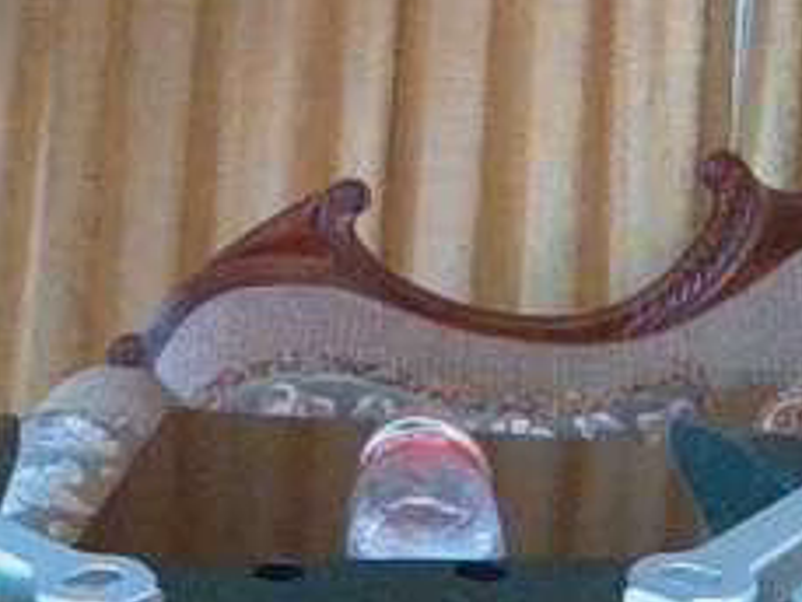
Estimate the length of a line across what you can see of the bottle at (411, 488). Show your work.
True span ≈ 5.9 cm
Edge pixels: (355, 488), (492, 488)
Span in the image = 492 - 355 = 137 px
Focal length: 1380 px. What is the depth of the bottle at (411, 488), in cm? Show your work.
Depth = focal length · true span / span in the image = 1380 · 5.9 / 137 = 59.4 cm
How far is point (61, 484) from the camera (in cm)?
145.0
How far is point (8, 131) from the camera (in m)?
2.638
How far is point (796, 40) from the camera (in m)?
2.535
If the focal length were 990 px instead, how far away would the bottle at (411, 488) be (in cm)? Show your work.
Depth = focal length · true span / span in the image = 990 · 5.9 / 137 = 42.6 cm
